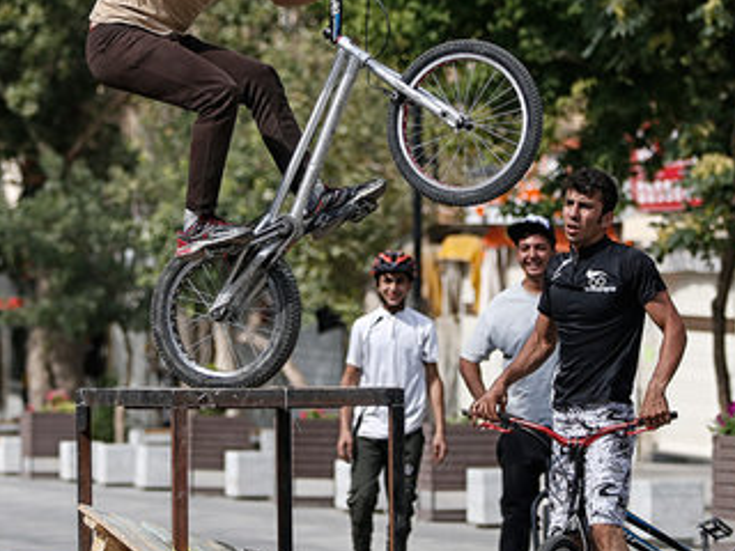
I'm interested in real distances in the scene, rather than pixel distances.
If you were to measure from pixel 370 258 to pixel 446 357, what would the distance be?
37.8ft

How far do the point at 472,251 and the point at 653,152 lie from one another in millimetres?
16788

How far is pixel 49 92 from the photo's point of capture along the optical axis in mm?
40206

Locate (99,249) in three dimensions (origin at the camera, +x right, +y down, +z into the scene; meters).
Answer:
(-4.28, -0.42, 40.69)

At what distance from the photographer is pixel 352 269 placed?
122 ft

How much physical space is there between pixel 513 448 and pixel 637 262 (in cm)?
330

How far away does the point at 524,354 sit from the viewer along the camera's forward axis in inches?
436

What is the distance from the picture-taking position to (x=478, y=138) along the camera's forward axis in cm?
915

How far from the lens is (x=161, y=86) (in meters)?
9.26

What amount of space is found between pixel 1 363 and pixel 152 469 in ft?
131

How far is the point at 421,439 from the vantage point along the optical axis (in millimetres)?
15109

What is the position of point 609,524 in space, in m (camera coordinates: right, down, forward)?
(1.00, 1.03, 10.53)

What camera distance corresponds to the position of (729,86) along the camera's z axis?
24528 mm

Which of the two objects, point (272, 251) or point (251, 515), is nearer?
point (272, 251)

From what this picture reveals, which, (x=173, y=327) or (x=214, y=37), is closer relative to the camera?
(x=173, y=327)

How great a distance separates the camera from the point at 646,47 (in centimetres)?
2364

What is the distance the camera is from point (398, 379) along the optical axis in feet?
48.2

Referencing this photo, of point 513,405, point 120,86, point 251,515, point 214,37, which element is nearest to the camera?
point 120,86

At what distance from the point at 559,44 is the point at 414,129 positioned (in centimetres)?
1747

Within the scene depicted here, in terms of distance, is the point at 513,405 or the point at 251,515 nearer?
the point at 513,405

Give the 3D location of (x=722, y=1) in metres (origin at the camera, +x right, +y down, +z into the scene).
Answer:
(3.17, -2.46, 22.86)

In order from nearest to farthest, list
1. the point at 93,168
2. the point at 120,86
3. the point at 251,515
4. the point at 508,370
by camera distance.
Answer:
the point at 120,86 < the point at 508,370 < the point at 251,515 < the point at 93,168

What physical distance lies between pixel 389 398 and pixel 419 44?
18716 millimetres
